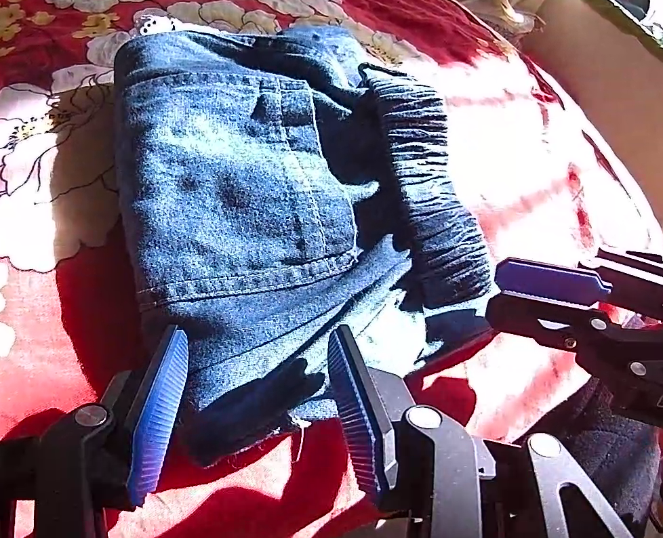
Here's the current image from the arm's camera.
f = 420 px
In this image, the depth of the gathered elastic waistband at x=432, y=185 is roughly 17.5 centimeters.
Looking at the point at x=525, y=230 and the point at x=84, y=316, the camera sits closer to the point at x=84, y=316.
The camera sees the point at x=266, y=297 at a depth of 14.2 centimeters.
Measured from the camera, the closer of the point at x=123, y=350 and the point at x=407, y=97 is the point at x=123, y=350.
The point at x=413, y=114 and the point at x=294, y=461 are 15.4 centimeters apart.
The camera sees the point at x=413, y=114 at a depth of 17.0 centimeters.
